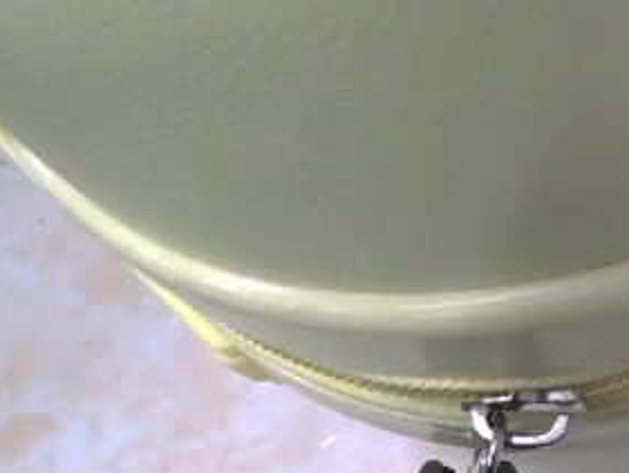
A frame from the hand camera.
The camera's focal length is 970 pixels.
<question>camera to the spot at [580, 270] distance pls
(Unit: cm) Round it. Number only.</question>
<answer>9</answer>
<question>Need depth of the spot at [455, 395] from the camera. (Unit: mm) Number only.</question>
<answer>120</answer>
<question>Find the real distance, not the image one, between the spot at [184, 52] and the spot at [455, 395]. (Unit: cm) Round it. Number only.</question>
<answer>6</answer>
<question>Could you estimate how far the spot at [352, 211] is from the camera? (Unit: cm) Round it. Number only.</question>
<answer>9</answer>
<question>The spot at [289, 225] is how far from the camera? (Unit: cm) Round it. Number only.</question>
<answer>10</answer>
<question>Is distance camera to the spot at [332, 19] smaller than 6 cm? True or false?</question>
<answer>false</answer>
